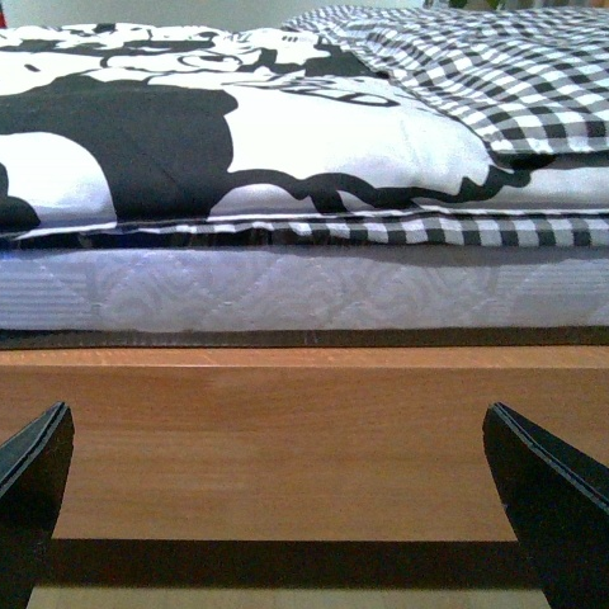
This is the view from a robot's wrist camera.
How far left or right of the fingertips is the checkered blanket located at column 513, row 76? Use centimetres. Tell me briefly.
My estimate is 17.5 cm right.
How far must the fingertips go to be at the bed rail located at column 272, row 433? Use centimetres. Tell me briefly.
20.5 cm, roughly.
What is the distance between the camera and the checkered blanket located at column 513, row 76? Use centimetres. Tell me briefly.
Approximately 32.9 cm.
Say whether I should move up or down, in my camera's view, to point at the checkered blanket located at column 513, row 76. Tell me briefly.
It's up.
